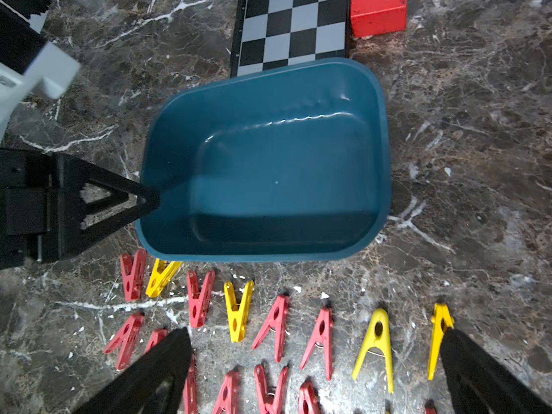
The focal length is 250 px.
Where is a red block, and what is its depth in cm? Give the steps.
Pixel: (378, 7)
Edge pixels: (350, 15), (406, 6)
Size in pixels = √((406 − 350)² + (15 − 6)²) = 57 px
Real size ≈ 5.7 cm
Distance from the camera = focal length × real size ÷ size in pixels = 250 × 5.7 ÷ 57 = 25.0 cm
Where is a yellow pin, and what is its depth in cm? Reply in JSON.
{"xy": [376, 340], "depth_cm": 21.6}
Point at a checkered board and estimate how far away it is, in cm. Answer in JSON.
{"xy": [291, 18], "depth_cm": 29.6}
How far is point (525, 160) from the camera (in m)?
0.227
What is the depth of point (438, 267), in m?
0.228
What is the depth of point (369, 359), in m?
0.229
